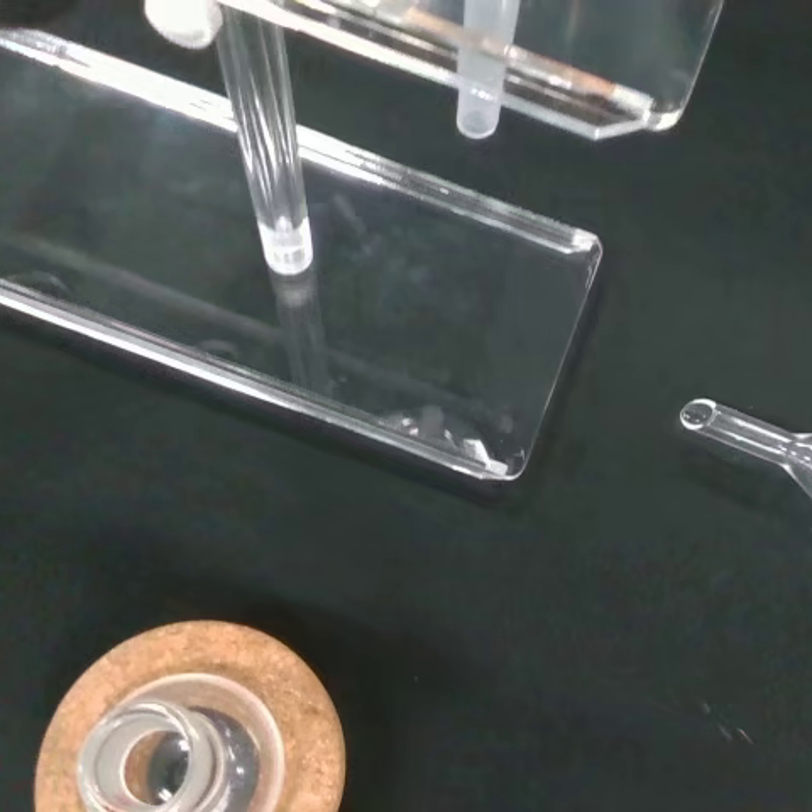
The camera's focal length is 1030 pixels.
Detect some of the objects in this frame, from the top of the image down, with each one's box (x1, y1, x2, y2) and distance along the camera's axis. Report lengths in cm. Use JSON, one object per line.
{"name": "plastic centrifuge tube", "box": [457, 0, 519, 139], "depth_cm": 17.4}
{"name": "round bottom glass flask", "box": [76, 673, 284, 812], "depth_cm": 22.1}

